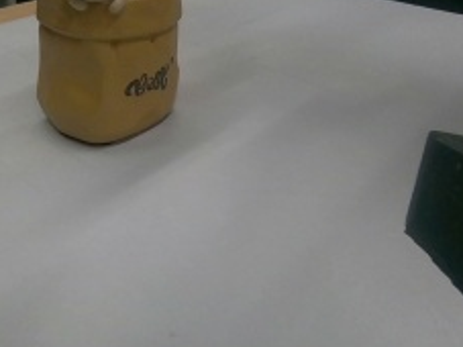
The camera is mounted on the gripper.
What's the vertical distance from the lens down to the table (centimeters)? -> 14.0 cm
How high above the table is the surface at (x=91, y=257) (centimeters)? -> 0.0 cm
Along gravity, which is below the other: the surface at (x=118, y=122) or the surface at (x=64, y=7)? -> the surface at (x=118, y=122)
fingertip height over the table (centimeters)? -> 7.9 cm
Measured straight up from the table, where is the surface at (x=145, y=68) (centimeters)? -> 4.2 cm
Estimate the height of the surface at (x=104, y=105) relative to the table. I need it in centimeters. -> 2.7 cm
